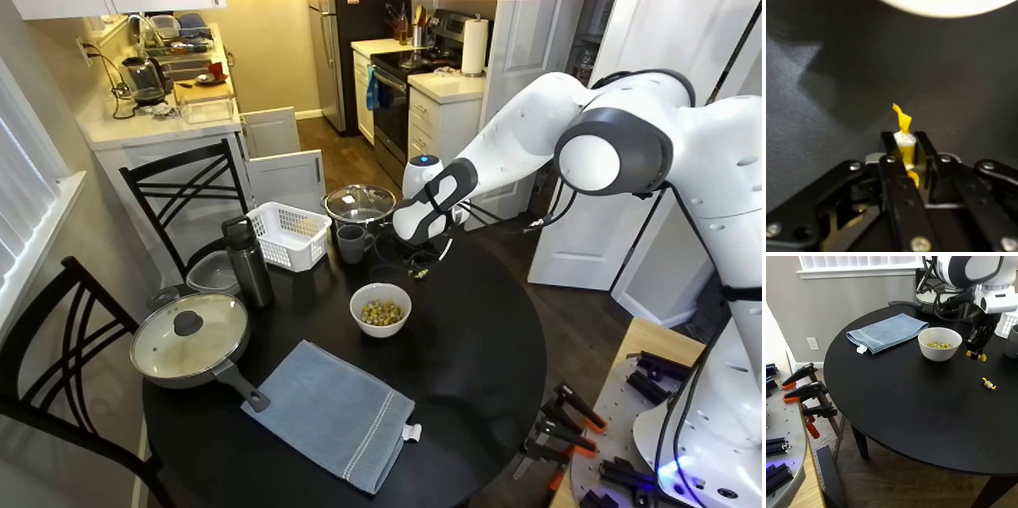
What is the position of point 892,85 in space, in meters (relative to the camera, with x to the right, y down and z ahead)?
(0.000, -0.038, 0.238)

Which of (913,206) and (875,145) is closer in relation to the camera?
(913,206)

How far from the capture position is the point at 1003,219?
0.273 feet

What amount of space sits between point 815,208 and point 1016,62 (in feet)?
0.769

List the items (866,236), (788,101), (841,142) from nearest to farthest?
(866,236) < (788,101) < (841,142)

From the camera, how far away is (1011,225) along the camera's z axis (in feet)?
0.265

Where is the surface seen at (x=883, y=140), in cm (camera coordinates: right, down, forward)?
(-0.5, 0.9, 15.9)

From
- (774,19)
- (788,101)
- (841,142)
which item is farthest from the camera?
(841,142)

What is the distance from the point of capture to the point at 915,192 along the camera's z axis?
0.097m

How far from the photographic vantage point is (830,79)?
22.3 centimetres

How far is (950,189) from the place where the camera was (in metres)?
0.107

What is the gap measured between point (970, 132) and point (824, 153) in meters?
0.151

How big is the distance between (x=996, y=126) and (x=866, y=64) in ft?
0.495

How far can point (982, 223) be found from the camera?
81 mm

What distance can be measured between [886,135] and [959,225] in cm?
8.2

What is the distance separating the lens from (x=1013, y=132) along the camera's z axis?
0.289 metres

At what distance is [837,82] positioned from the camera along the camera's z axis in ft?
0.740

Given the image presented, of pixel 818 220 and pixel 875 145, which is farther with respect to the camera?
pixel 875 145

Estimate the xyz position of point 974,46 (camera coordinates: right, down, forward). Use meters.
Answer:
(0.072, -0.070, 0.239)

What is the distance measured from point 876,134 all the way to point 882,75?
0.059m

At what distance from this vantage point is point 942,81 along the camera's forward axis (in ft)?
0.810

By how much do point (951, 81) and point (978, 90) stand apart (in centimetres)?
2.9

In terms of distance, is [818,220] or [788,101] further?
[788,101]
